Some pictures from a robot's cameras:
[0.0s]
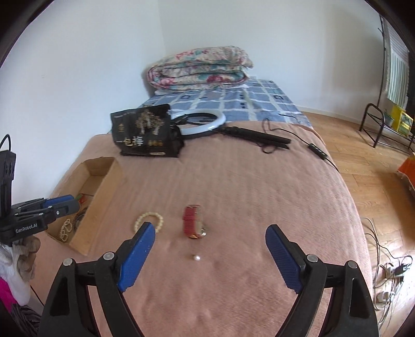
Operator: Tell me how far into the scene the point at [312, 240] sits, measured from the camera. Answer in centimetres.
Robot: 23.1
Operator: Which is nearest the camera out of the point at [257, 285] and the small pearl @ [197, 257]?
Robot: point at [257, 285]
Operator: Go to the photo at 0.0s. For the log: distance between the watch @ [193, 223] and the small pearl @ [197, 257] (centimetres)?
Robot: 6.1
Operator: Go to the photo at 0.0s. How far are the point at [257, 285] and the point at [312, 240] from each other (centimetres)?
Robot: 13.1
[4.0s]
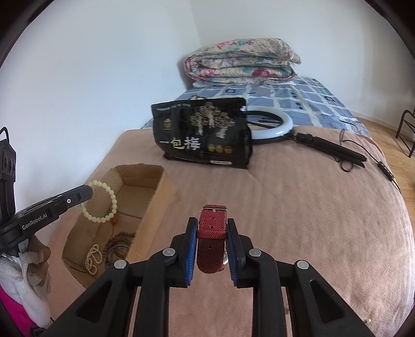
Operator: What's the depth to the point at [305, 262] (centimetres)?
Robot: 6.5
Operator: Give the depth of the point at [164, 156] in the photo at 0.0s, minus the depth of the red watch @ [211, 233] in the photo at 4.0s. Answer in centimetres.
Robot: 34.0
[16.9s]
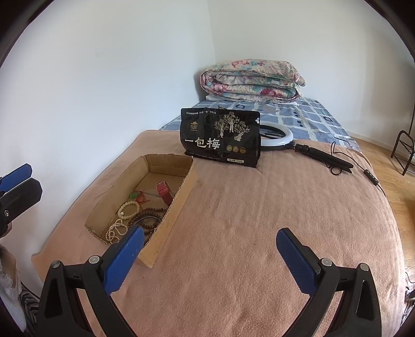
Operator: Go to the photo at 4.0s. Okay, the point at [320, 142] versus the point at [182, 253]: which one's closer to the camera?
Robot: point at [182, 253]
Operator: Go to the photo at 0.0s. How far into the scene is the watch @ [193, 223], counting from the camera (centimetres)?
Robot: 23.7
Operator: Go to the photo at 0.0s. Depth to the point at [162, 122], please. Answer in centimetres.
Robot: 39.3
